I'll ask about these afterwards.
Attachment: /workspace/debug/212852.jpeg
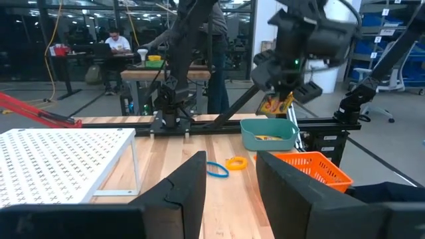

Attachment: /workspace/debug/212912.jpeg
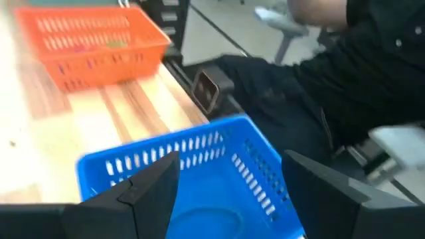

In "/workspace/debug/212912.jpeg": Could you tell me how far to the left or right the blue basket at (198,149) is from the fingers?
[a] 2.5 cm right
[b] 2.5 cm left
b
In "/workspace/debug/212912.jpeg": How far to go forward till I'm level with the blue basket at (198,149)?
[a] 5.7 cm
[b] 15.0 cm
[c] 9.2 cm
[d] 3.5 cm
c
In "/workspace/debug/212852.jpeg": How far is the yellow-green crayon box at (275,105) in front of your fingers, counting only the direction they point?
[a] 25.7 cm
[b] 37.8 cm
b
